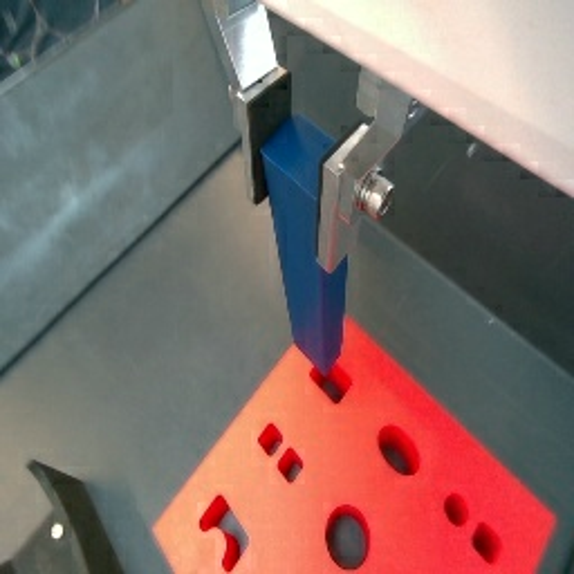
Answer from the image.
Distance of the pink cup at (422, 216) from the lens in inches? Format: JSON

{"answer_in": null}

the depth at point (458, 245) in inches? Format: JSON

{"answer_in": 15}

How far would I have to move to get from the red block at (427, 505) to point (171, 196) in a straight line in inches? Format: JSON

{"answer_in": 17}

